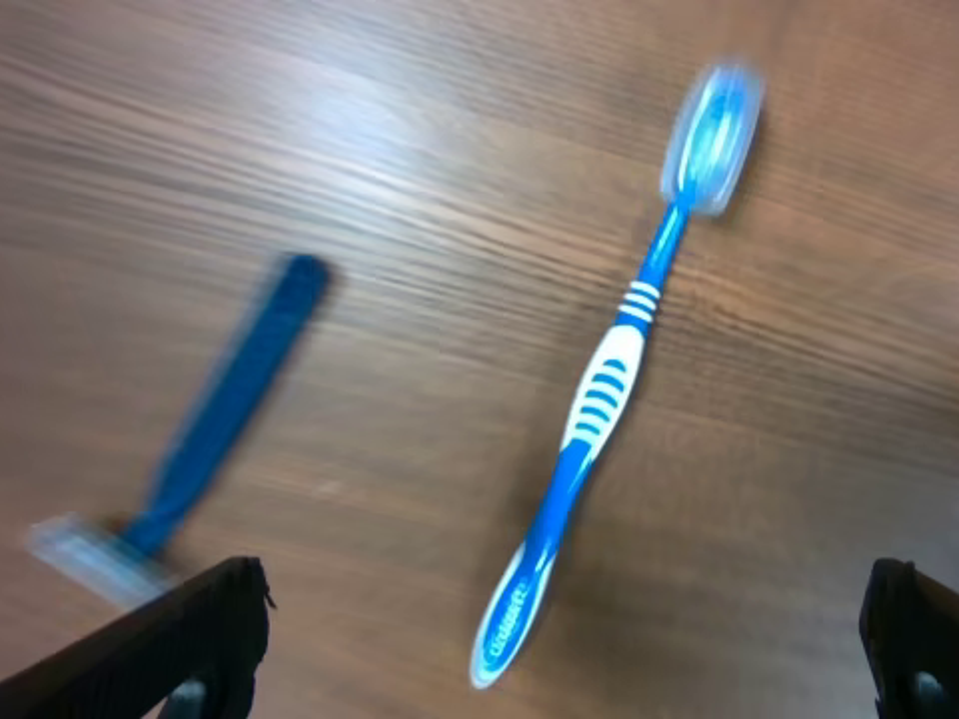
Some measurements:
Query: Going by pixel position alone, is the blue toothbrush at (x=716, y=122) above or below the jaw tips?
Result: above
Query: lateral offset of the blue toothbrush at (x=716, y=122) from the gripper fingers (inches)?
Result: right 1.4 inches
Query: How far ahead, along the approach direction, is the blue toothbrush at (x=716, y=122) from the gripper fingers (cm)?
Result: 9.2 centimetres
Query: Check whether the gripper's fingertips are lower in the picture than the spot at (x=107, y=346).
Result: yes
